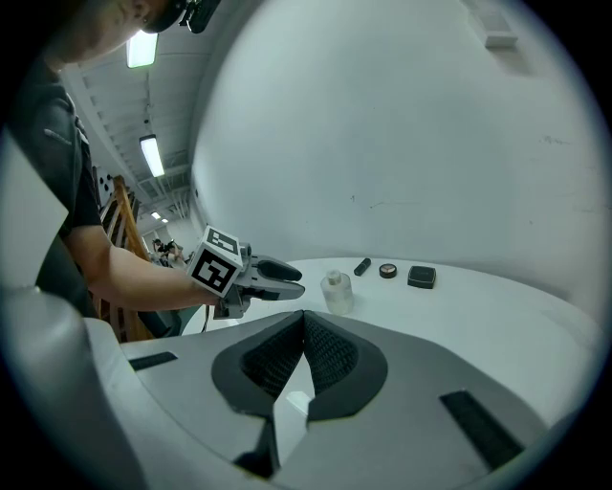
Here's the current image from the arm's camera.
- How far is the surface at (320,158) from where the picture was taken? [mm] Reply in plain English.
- The distance from the camera to the surface at (320,158) is 459 millimetres.
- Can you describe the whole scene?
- A fisheye view looks past a grey gripper with dark textured fingers toward a white table against a plain white wall. On the table are a whitish bottle and a few small dark items. On the left, a person in a dark top reaches in with another gripper that carries a cube with black-and-white markers, and ceiling lights are visible behind them.
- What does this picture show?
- It shows a gripper's view of a white table with a pale bottle and small dark objects, while a person at the left holds another gripper over the table.
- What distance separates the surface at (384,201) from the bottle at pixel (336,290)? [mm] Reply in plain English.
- The vector from the surface at (384,201) to the bottle at pixel (336,290) has a length of 291 millimetres.
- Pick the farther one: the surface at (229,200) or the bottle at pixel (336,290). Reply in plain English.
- Comparing the bottle at pixel (336,290) and the surface at (229,200), the more distant object is the surface at (229,200).
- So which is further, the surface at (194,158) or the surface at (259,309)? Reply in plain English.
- As for the surface at (194,158) and the surface at (259,309), the farther away is the surface at (194,158).
